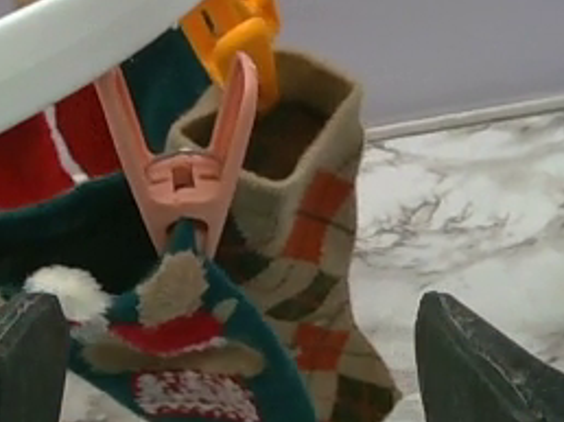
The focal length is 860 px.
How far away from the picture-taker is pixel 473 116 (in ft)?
2.456

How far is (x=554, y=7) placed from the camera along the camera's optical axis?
2.254 ft

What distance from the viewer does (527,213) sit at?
2.215ft

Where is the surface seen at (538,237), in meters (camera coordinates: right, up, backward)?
(0.197, -0.020, -0.660)

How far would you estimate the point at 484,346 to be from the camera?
114mm

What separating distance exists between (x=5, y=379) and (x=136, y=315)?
100 millimetres

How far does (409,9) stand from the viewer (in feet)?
2.226

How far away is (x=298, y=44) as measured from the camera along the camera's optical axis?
2.286ft

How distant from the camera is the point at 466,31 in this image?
2.297 ft

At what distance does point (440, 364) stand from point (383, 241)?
1.828 feet

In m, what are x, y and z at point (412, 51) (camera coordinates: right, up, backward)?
(0.107, 0.132, -0.710)

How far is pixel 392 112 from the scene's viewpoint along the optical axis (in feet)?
2.498

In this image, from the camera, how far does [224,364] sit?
0.781ft

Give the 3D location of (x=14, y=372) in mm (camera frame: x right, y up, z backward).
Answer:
(-37, -23, -119)

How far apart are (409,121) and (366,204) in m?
0.098
